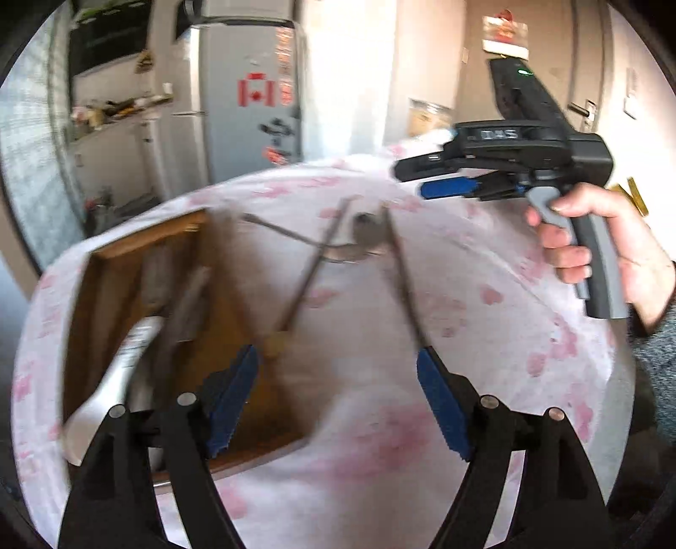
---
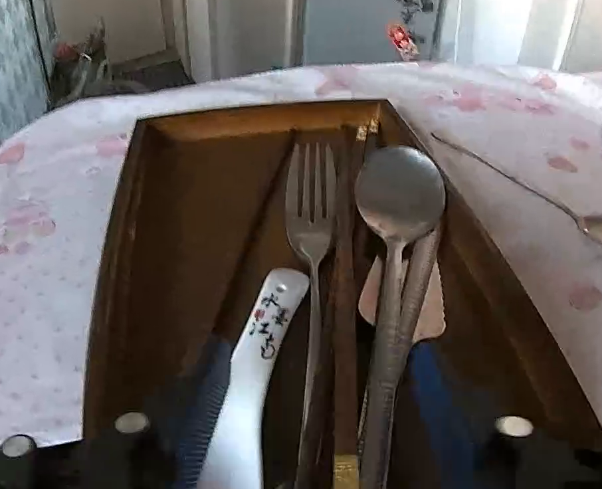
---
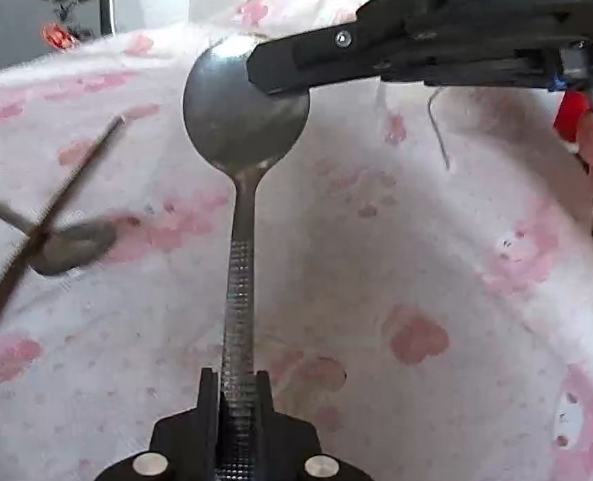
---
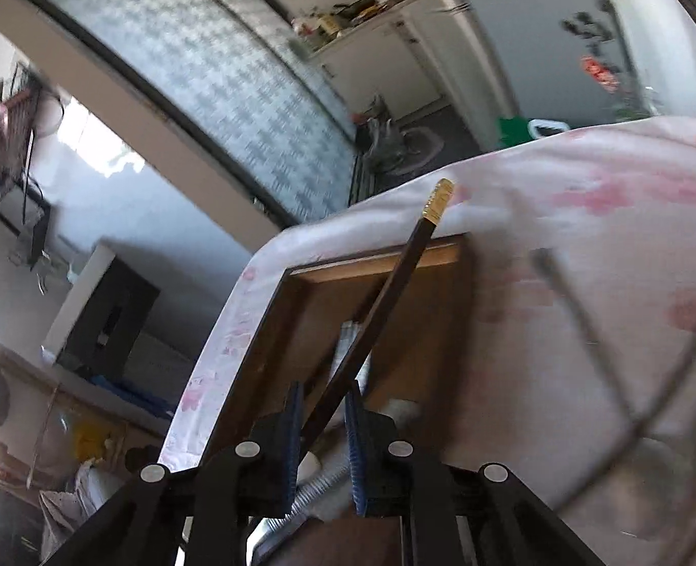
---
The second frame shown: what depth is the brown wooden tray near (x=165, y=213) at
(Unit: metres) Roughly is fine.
0.21 m

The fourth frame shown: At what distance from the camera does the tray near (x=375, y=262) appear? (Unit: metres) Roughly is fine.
0.24 m

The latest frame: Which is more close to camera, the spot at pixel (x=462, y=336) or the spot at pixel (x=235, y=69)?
the spot at pixel (x=462, y=336)

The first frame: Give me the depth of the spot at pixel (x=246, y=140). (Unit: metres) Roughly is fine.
0.77 m

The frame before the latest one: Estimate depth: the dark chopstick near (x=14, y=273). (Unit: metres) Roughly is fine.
0.16 m

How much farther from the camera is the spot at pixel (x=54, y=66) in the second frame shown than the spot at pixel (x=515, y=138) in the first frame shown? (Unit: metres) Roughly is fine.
1.29 m

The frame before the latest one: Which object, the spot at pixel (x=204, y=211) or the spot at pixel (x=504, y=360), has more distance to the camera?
the spot at pixel (x=204, y=211)

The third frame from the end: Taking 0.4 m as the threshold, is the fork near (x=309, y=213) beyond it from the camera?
no

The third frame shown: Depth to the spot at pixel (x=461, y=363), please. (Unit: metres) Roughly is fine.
0.17 m

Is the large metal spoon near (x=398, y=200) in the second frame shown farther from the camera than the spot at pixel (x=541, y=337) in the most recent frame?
yes

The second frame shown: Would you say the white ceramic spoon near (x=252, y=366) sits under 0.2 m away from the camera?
yes

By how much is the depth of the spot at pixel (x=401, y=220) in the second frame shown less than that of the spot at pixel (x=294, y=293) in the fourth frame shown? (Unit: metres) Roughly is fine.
0.10 m

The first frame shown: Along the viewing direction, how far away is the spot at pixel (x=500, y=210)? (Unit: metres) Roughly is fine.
0.32 m

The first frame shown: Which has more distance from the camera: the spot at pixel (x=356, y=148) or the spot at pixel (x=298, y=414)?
the spot at pixel (x=356, y=148)

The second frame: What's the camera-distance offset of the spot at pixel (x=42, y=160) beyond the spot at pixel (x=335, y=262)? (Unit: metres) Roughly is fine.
0.09 m

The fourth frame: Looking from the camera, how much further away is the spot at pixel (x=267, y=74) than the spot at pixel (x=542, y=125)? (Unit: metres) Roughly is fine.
0.58 m

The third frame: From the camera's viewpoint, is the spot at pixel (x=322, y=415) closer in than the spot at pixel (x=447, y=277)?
yes

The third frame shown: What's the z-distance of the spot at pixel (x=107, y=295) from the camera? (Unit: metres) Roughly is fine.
0.16 m

